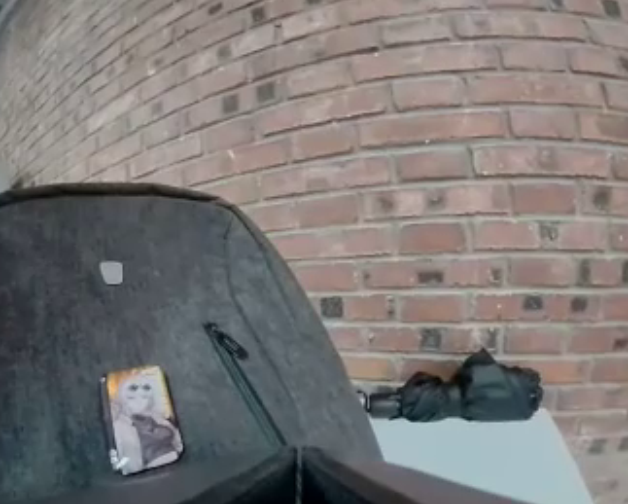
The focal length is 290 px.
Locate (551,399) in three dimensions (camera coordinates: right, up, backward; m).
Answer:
(0.443, -0.251, -0.413)

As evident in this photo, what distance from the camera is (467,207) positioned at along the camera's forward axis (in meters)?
0.447

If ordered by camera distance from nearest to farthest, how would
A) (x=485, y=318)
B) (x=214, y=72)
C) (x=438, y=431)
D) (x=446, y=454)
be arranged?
(x=446, y=454) → (x=438, y=431) → (x=485, y=318) → (x=214, y=72)

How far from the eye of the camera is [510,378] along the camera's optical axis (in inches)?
14.68

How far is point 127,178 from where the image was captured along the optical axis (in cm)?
66.3

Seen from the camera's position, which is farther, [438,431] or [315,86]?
[315,86]

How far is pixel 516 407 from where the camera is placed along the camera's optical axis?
363mm

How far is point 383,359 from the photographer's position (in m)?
0.508

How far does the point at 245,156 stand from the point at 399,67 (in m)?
0.313

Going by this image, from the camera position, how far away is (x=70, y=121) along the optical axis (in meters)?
0.727

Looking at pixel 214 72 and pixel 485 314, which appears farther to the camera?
pixel 214 72

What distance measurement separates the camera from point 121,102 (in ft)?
2.129

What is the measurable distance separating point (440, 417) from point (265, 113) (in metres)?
0.609

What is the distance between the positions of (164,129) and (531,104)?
708 mm

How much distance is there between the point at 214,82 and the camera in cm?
56.1

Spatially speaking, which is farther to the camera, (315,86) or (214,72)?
(214,72)

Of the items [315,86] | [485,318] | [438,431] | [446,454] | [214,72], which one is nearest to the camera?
[446,454]

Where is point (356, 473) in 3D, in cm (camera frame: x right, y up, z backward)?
(1.4, -6.8, -7.5)

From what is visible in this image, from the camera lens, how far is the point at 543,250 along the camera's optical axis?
0.412 m

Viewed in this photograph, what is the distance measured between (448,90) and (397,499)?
0.535 m

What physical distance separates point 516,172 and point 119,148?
853 mm

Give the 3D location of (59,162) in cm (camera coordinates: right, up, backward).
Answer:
(-80.8, 32.3, -76.4)

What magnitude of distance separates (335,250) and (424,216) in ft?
0.526
